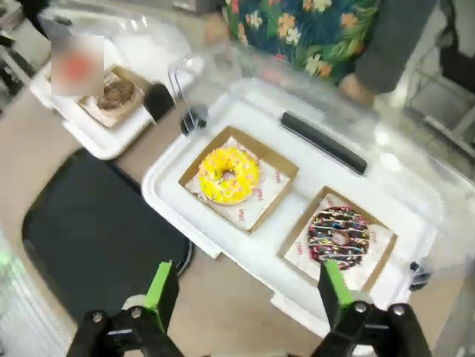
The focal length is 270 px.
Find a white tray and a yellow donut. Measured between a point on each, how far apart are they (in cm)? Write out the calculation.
White tray: pixel (254, 251), depth ≈ 39.0 cm
Yellow donut: pixel (223, 191), depth ≈ 39.7 cm
Difference across the image ≈ 10.0 cm
Depth difference = 39.7 - 39.0 = 0.7 cm
Distance = √(difference across the image² + depth difference²) = √(10.0² + 0.7²) = 10.0 cm
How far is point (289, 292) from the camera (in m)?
0.362
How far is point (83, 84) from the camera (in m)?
0.539
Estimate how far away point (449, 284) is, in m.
0.333
